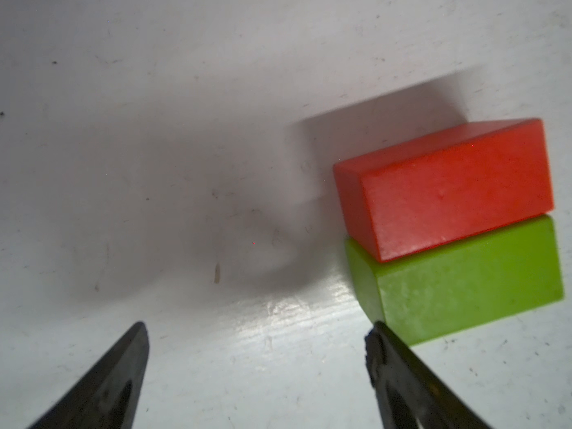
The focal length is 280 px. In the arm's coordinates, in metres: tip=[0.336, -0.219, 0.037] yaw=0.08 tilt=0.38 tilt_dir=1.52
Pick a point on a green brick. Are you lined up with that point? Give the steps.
Green brick: pixel (488, 276)
Where the gripper would land: (253, 296)
Error right in the image ≈ 0.076 m
Error up in the image ≈ 0.020 m
Image right, in the arm's axes = (cos(yaw), sin(yaw)) = (cos(0.08), sin(0.08)) = (0.997, 0.080)
Image up, in the arm's axes = (-sin(yaw), cos(yaw)) = (-0.080, 0.997)
Move = error right × image right + error up × image up = 0.076 × (0.997, 0.080) + 0.020 × (-0.080, 0.997) = (0.074, 0.026) m
New position = tip + move = (0.336, -0.219) + (0.074, 0.026) = (0.410, -0.193) m
Length of the move = √(0.074² + 0.026²) = 0.078 m
Lined up (within 0.02 m)? 0.078 ≥ 0.02, so no
